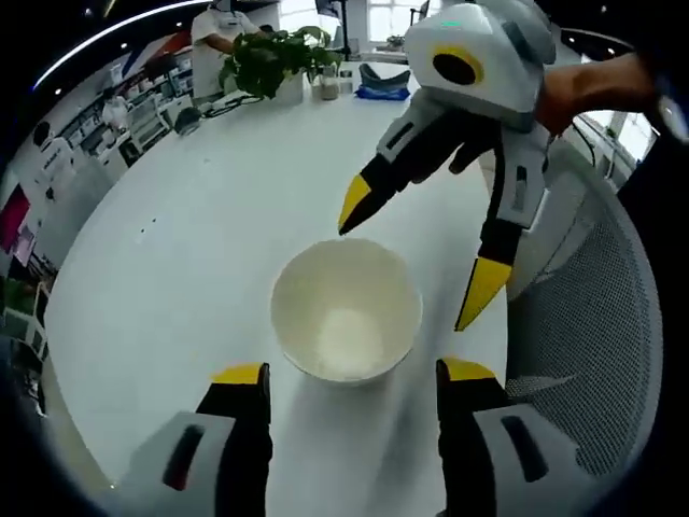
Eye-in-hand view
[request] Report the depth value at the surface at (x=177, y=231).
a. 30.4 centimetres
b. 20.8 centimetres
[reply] a. 30.4 centimetres
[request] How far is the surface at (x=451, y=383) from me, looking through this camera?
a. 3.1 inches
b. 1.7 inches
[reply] a. 3.1 inches
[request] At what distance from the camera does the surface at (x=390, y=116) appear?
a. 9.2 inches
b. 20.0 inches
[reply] b. 20.0 inches
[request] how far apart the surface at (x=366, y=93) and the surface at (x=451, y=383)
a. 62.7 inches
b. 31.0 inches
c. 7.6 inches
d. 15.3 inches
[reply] b. 31.0 inches
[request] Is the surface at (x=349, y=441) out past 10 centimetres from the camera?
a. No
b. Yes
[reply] b. Yes
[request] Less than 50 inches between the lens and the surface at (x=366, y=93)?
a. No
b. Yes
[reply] b. Yes
